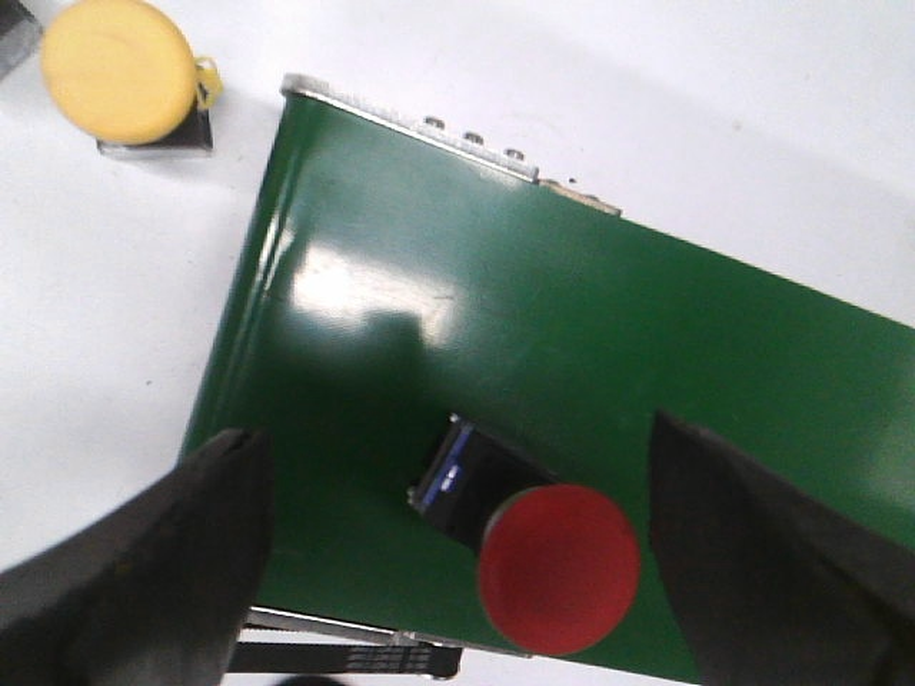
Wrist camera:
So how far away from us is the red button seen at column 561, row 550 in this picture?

Close to 16.0 cm.

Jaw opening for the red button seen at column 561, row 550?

Looks like 3.8 cm.

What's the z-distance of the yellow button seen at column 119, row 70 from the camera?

Estimated at 18.9 cm.

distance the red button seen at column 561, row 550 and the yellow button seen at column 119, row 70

The distance is about 16.7 cm.

